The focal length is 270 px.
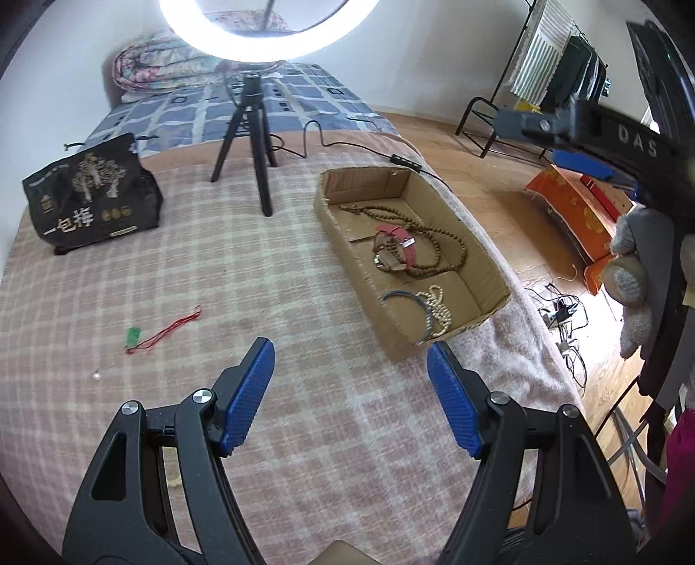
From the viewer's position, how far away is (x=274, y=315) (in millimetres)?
280

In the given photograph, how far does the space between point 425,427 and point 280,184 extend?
0.401m

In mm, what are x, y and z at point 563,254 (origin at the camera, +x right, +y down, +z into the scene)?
(1174, -105, 1114)

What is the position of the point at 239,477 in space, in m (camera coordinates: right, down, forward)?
(-0.098, 0.184, 0.175)

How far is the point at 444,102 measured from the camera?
1677 mm

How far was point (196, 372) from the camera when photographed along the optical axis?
22.3cm

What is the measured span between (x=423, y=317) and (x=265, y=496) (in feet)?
0.856

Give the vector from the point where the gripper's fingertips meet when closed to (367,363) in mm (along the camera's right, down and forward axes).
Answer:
(20, 59, 140)

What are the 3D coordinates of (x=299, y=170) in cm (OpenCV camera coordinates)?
(-8.6, -18.3, 44.4)

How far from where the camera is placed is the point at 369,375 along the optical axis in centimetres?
26.3

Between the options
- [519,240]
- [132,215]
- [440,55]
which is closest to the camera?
[132,215]

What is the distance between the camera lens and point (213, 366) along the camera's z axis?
0.232 metres

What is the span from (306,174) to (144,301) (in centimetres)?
32.9

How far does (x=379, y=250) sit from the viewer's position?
13.67 inches

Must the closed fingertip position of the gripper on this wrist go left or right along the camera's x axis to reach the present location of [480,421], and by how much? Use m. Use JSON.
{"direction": "right", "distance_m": 0.040}

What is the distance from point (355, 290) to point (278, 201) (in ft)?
0.619

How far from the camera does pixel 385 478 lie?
0.200 m

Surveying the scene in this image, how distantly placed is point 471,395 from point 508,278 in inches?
15.22

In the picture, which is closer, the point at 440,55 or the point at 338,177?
the point at 338,177

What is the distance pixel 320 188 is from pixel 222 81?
0.920 meters

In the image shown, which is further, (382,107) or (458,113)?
(458,113)

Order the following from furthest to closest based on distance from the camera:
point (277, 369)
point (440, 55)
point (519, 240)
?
point (440, 55) > point (519, 240) > point (277, 369)

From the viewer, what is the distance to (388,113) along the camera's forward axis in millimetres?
1642

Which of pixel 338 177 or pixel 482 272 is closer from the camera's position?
pixel 482 272

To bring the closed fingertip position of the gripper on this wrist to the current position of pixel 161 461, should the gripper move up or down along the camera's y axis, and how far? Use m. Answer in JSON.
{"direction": "down", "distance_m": 0.027}

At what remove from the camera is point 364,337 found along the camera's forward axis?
0.287 meters

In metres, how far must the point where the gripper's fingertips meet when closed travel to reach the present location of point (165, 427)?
0.092
